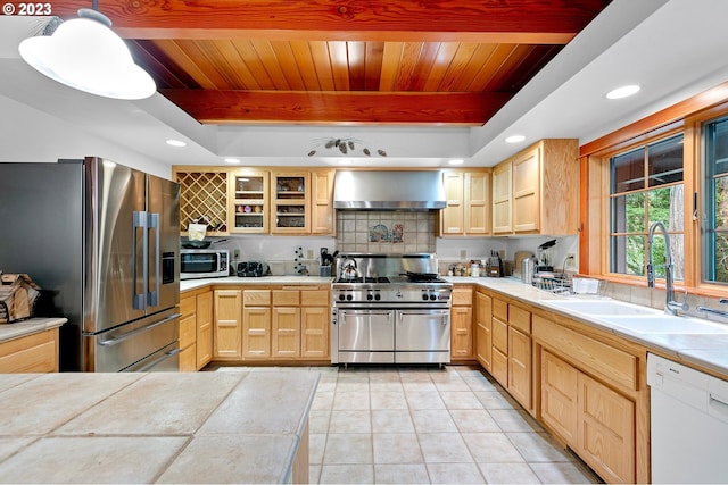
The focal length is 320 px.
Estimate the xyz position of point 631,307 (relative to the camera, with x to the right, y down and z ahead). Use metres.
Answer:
(1.68, 0.41, 2.01)

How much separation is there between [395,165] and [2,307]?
301cm

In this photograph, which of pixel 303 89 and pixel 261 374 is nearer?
pixel 261 374

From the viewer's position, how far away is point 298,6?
1.56m

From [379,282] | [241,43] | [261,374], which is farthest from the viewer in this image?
[379,282]

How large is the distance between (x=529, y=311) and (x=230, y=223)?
299 cm

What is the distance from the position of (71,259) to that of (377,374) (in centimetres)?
247

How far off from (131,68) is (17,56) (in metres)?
1.03

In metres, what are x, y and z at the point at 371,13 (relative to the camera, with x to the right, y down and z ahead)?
(0.04, -1.13, 1.58)

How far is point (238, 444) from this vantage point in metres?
0.57

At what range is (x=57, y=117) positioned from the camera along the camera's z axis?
2223 mm

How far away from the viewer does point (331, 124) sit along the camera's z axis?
9.25 feet

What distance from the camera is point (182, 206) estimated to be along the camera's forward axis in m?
3.51

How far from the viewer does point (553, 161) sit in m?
2.60

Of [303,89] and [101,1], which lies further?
[303,89]

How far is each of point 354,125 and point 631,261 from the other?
95.6 inches

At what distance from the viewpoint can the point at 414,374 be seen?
309 centimetres

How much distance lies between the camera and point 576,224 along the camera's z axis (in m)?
2.60

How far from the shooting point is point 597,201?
253 cm

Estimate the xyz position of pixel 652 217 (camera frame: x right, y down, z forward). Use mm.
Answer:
(1896, -165, 2107)

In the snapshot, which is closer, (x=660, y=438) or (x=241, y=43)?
(x=660, y=438)

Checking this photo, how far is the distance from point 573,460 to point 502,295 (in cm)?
116

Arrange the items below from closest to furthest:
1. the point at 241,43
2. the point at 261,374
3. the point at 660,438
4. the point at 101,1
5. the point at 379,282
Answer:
the point at 261,374 → the point at 660,438 → the point at 101,1 → the point at 241,43 → the point at 379,282
